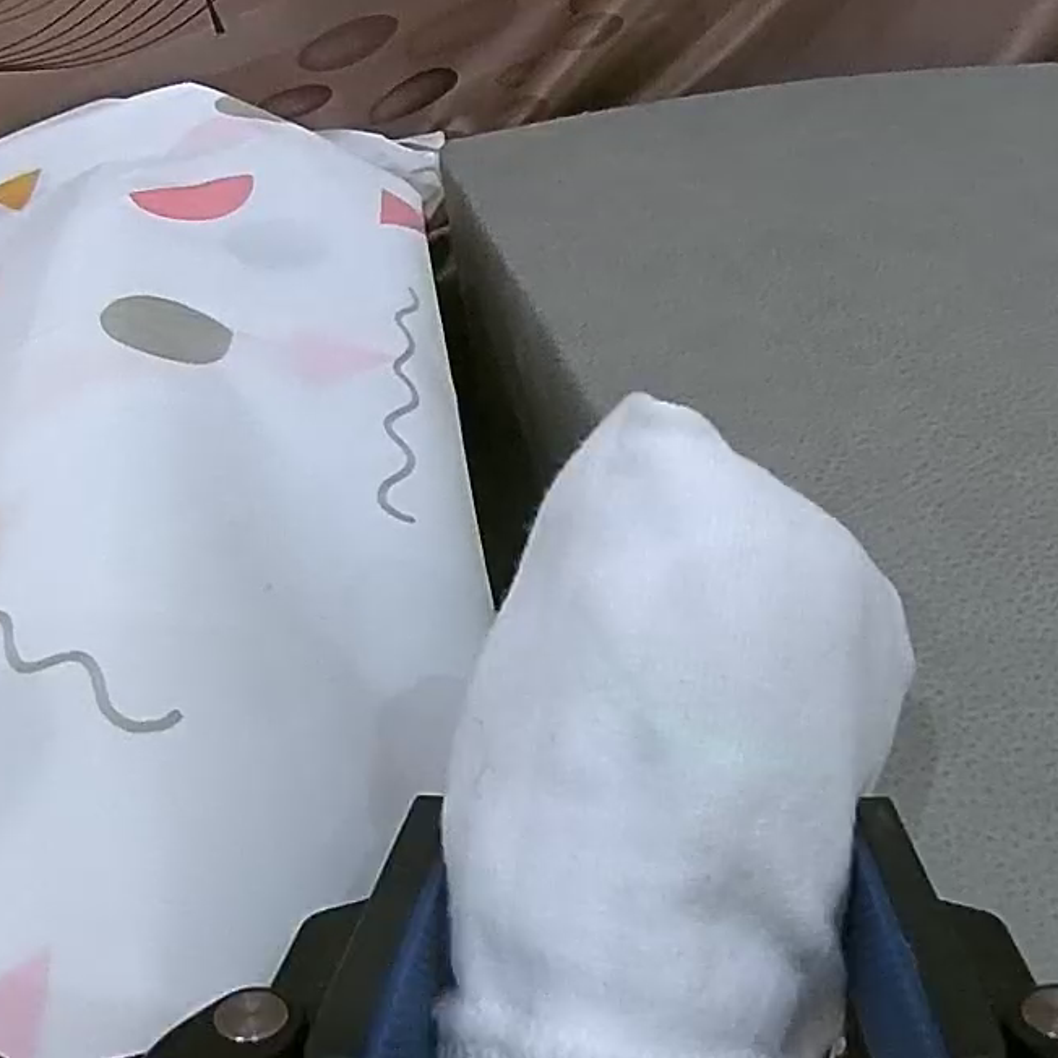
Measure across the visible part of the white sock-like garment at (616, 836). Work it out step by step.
Real span ≈ 4.3 cm
Edges: (447, 802), (848, 883)
Apparent span = √((848 − 447)² + (883 − 802)²) = 409 px
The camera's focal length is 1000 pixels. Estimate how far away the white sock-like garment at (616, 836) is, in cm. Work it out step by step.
Distance from the camera = focal length × real span ÷ apparent span = 1000 × 4.3 ÷ 409 = 10.5 cm
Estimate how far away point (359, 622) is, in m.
0.16
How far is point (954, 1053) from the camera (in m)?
0.07
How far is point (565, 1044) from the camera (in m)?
0.09
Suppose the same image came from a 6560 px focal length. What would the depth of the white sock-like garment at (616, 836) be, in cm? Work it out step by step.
Distance from the camera = focal length × real span ÷ apparent span = 6560 × 4.3 ÷ 409 = 69.0 cm
